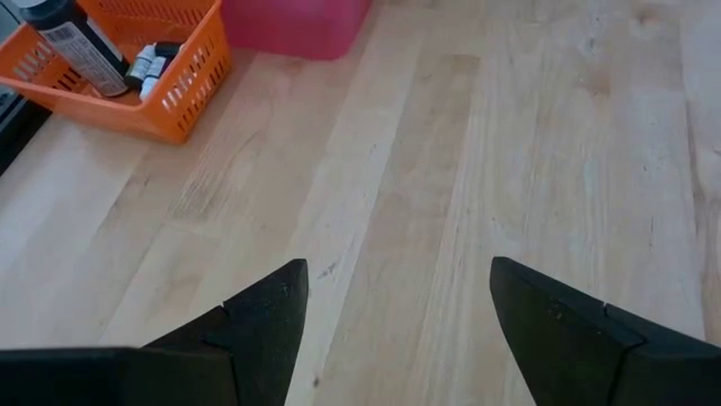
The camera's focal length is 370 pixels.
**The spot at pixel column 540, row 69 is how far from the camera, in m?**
Approximately 0.274 m.

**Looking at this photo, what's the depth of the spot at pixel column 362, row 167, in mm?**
It's about 255 mm away.

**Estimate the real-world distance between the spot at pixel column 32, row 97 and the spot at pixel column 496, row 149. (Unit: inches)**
Roughly 13.4 in in a straight line.

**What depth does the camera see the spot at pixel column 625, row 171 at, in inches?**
About 9.1 in.

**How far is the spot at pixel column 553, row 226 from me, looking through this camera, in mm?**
221 mm.

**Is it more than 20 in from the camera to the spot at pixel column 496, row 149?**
Nope.

